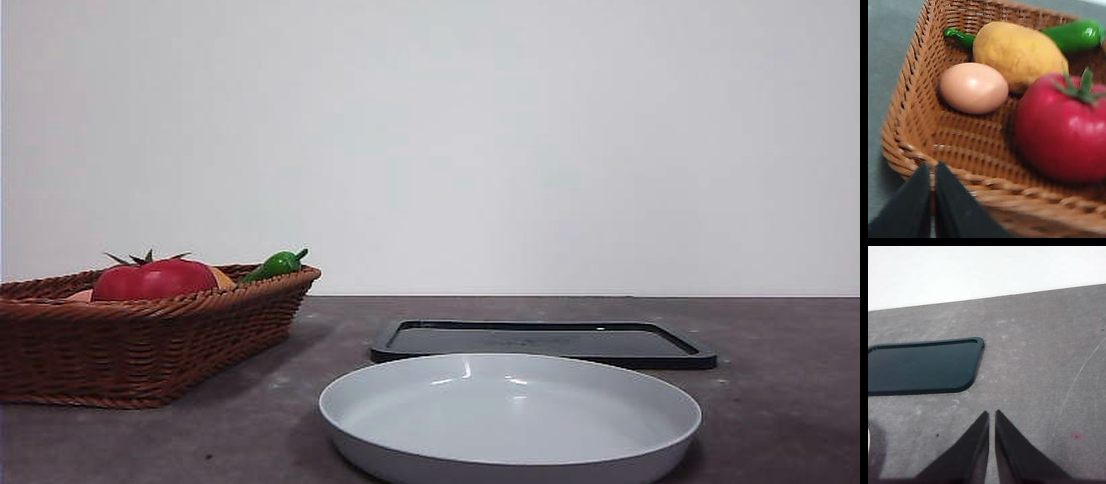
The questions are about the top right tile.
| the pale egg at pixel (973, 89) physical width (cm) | 6.0 |
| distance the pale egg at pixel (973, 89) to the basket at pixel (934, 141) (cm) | 5.3 |
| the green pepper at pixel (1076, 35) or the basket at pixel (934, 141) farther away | green pepper |
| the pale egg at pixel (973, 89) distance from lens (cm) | 30.7 |
